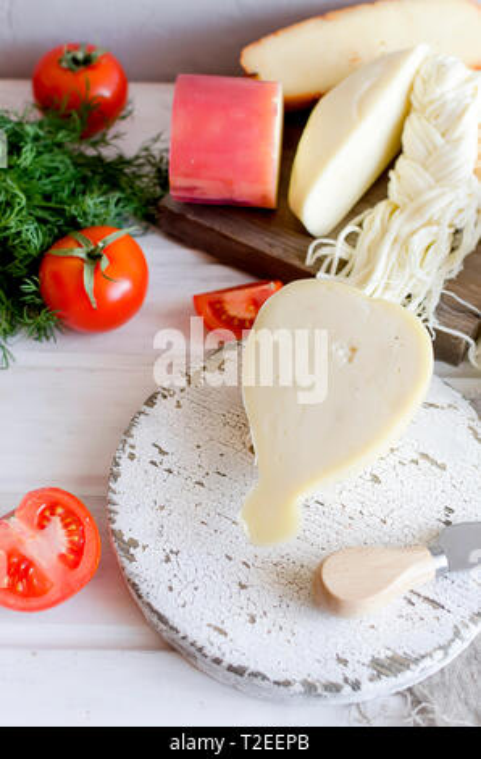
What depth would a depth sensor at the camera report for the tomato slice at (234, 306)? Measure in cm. 76.6
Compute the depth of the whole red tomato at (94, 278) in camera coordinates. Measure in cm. 73.2
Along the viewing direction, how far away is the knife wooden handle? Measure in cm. 61.5
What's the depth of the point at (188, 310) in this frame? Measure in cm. 78.4
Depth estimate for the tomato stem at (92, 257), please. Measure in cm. 73.5
